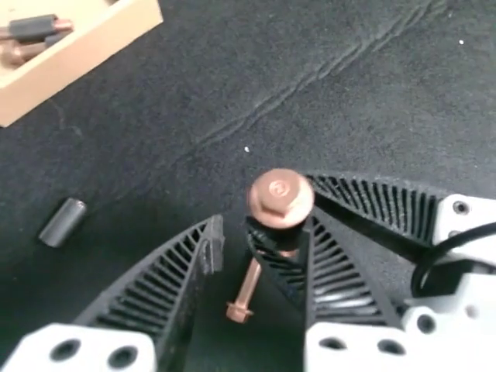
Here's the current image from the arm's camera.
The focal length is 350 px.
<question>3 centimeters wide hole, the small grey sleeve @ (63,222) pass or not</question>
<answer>Yes.</answer>
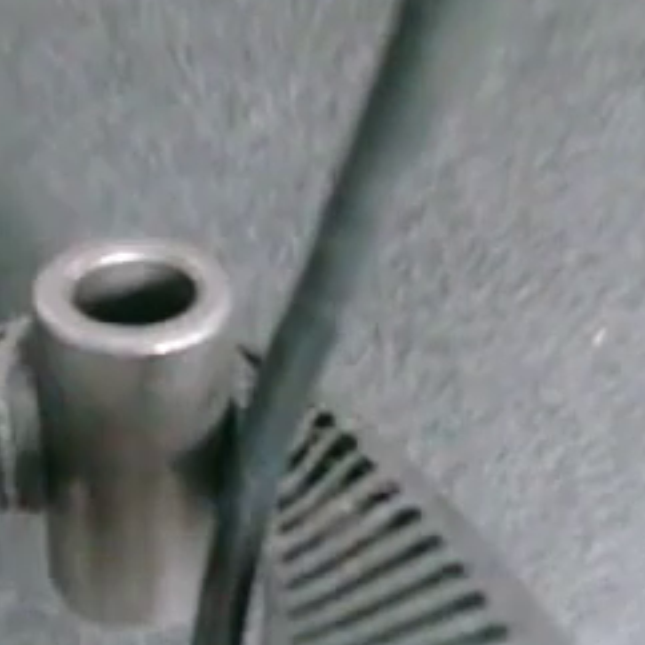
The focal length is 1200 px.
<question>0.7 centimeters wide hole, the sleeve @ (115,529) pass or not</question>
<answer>No.</answer>
